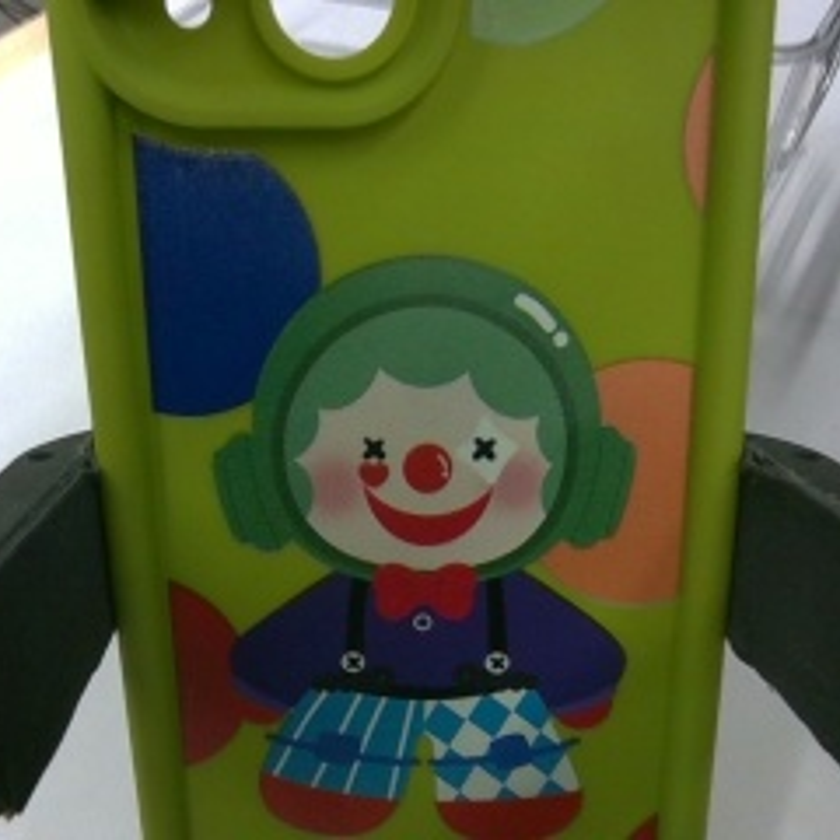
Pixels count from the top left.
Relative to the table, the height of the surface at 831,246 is 0.000 metres.
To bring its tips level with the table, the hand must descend 0.075 metres.
